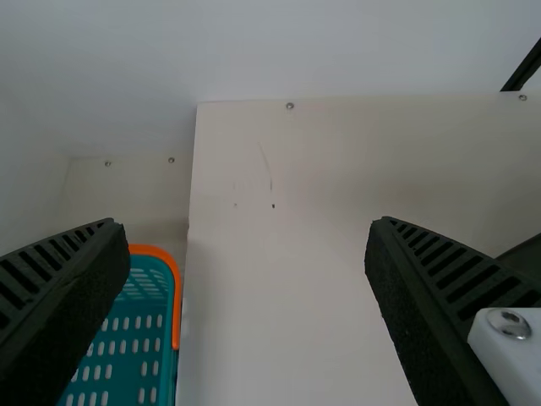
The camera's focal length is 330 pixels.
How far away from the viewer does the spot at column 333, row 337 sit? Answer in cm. 41.7
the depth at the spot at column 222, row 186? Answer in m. 0.526
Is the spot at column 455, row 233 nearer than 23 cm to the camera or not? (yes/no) No
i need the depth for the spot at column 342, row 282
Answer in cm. 45.0
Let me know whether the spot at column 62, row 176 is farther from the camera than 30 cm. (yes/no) Yes
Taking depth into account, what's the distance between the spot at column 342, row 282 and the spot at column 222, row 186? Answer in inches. 9.2
